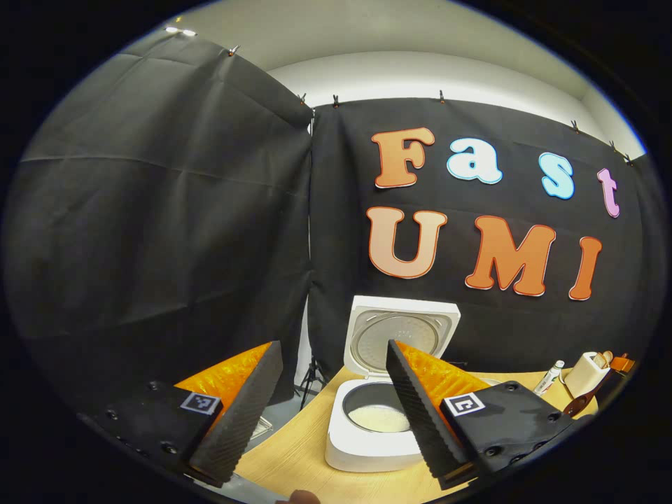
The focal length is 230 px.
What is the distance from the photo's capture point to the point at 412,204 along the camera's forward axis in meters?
0.815

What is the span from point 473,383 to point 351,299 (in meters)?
0.952

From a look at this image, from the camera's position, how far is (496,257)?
0.665 meters

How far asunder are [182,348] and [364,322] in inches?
19.94

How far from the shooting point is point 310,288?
1096mm

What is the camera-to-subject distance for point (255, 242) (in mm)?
736

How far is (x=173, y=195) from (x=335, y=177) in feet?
2.361

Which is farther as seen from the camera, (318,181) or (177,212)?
(318,181)

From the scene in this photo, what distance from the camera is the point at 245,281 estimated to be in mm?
704

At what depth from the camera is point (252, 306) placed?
74.3 cm

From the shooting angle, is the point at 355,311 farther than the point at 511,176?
No

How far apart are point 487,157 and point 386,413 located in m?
1.039

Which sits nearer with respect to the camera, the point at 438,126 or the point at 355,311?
the point at 355,311

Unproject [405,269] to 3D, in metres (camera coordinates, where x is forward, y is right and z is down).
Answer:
(0.840, 0.271, 0.075)

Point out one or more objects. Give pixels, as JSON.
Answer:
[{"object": "open cooker", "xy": [376, 434]}]

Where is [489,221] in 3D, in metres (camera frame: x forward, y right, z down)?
(0.670, 0.557, -0.127)

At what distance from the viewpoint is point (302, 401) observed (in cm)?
111.3

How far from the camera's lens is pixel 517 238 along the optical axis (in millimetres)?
624
